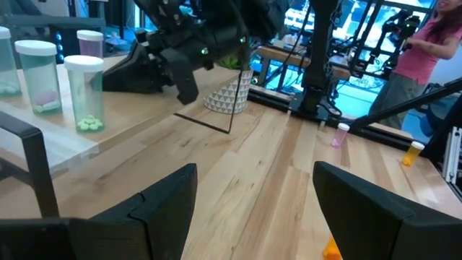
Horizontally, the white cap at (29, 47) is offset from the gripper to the left.
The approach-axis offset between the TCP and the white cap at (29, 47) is 10.7 centimetres.
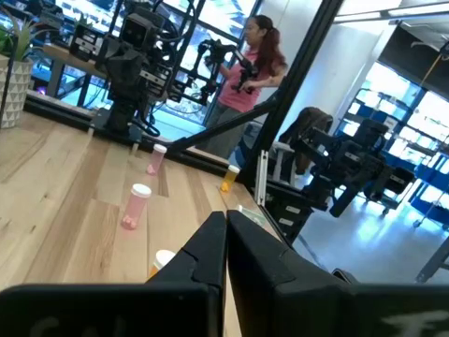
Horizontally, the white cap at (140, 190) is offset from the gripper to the left.
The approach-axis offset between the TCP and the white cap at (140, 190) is 28.0 centimetres.
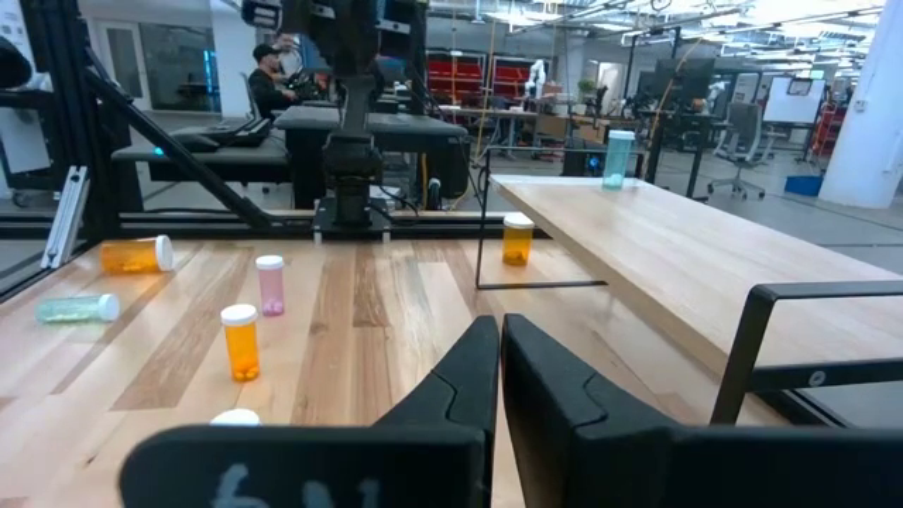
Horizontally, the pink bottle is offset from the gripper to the left.
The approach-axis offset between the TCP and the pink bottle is 34.2 centimetres.
